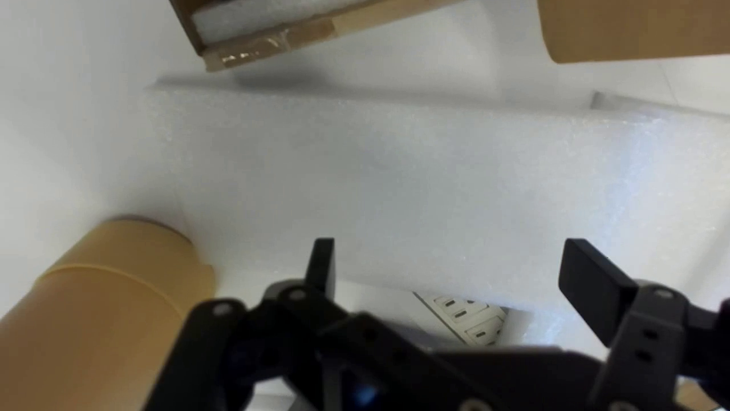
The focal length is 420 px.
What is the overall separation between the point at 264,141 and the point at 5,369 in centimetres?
15.4

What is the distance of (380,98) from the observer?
0.720ft

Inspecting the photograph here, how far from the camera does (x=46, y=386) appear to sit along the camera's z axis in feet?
0.587

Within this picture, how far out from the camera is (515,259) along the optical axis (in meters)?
0.257

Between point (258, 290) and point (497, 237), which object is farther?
point (258, 290)

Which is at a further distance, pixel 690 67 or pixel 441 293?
pixel 441 293

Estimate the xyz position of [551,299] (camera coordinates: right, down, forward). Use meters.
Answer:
(0.118, 0.059, 0.269)

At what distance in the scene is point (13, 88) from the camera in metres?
0.230

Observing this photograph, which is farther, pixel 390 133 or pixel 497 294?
pixel 497 294

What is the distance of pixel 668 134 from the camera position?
0.694 ft

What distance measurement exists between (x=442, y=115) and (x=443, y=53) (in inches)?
1.23

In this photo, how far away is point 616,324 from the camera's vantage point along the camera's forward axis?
0.127 m

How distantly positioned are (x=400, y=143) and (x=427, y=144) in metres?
0.015

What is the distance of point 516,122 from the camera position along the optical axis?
0.720 ft

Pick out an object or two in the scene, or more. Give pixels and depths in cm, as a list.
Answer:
- white sheet (388,177): 24.4 cm
- socket strip (474,317): 29.5 cm

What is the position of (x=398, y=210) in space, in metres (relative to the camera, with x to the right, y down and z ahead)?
(0.019, 0.002, 0.255)

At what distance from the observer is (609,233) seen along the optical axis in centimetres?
24.0

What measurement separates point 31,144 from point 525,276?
1.015 feet
